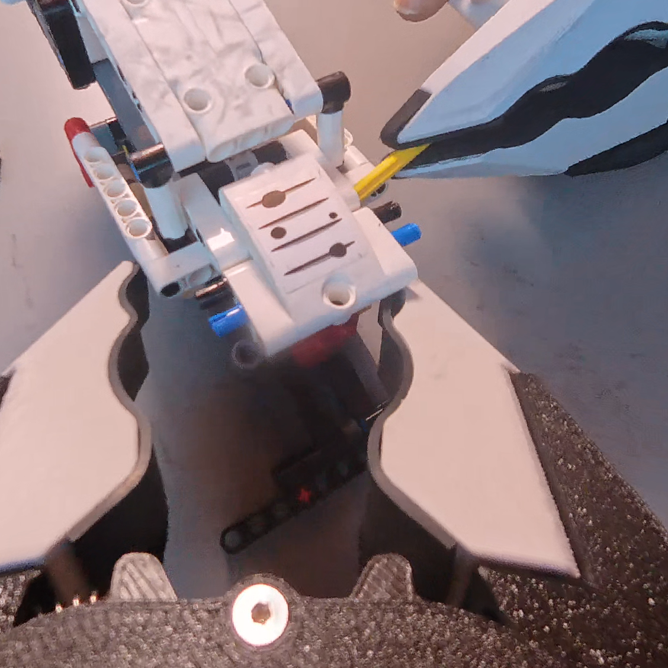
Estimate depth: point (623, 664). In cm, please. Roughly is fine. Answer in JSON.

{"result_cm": 6}

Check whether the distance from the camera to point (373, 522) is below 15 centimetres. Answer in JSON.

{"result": true}

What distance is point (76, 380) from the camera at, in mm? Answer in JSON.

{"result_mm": 84}

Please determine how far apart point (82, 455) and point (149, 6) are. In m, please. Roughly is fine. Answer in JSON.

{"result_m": 0.10}

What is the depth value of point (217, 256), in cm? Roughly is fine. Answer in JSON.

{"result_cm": 11}

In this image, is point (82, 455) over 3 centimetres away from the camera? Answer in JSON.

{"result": true}

